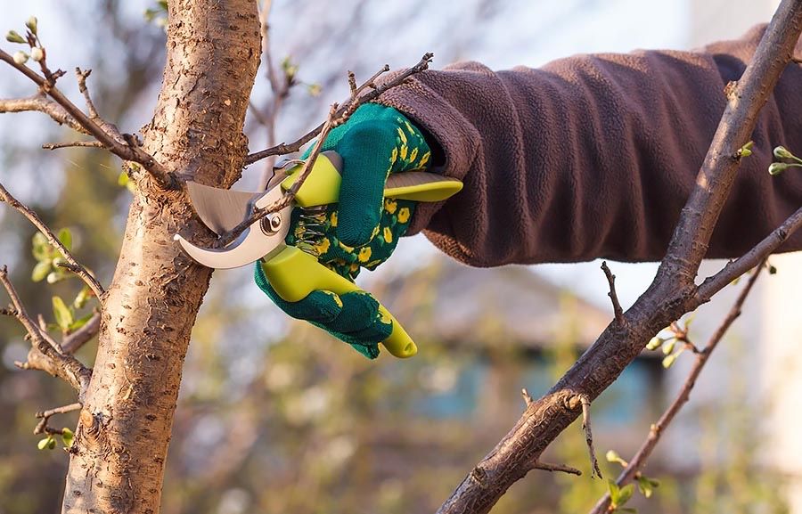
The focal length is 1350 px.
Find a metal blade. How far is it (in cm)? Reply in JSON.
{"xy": [220, 206], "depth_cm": 91.3}
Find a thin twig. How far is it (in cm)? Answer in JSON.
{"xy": [345, 107], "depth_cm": 94.9}
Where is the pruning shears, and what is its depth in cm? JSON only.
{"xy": [275, 229], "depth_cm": 93.4}
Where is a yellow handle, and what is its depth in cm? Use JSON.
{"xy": [394, 187], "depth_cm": 99.2}
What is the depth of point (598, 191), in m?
1.162
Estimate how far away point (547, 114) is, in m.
1.120
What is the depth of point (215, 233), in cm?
91.5
